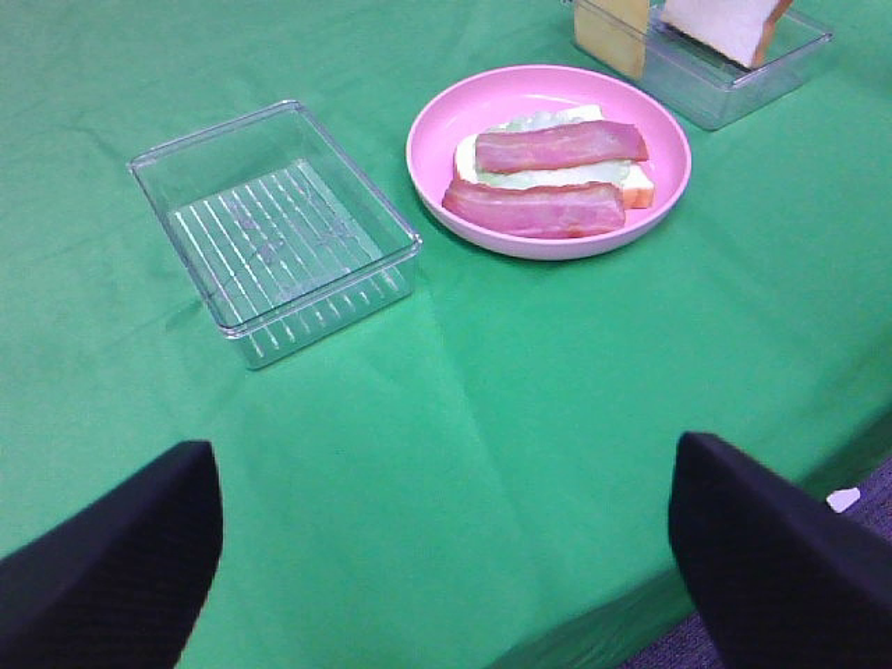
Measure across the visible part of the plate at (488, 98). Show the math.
Real span ~ 20.7 cm
Edges: (407, 162), (690, 162)
Span in the image = 690 - 407 = 283 px
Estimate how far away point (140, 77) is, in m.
0.640
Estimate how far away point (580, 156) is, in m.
0.505
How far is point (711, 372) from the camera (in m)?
0.421
